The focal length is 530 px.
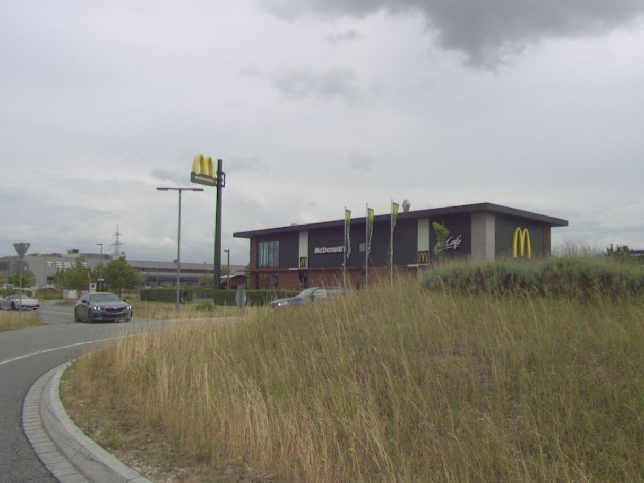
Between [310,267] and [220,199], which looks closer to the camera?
[310,267]

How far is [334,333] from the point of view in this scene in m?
8.12

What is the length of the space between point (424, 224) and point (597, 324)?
1848 inches

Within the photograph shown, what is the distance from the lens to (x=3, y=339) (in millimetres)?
15560

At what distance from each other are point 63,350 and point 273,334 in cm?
572

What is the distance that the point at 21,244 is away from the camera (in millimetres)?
24027

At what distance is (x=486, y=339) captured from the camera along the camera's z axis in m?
6.91

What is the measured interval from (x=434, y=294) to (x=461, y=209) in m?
38.7

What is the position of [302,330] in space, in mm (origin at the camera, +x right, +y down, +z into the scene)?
(-322, 1463, 8918)

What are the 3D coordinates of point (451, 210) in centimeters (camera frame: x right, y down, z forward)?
(1202, -282, 4922)

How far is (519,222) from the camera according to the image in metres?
53.0

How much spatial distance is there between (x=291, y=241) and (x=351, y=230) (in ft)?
47.2

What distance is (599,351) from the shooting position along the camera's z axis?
5.77m

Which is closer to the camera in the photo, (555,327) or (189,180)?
(555,327)

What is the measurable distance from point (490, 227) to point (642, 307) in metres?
42.5

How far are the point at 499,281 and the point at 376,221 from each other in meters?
46.5

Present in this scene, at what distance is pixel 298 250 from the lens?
68.4 meters

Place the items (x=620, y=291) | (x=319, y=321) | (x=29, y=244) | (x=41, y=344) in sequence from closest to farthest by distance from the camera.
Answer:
(x=620, y=291)
(x=319, y=321)
(x=41, y=344)
(x=29, y=244)

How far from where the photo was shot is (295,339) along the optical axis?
8.22 meters

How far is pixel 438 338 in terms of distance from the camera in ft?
22.2

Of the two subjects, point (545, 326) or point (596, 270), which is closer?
point (545, 326)

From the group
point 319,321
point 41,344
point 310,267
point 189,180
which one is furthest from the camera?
point 189,180

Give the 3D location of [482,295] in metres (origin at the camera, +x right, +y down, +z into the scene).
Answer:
(3.04, 1.00, 9.95)
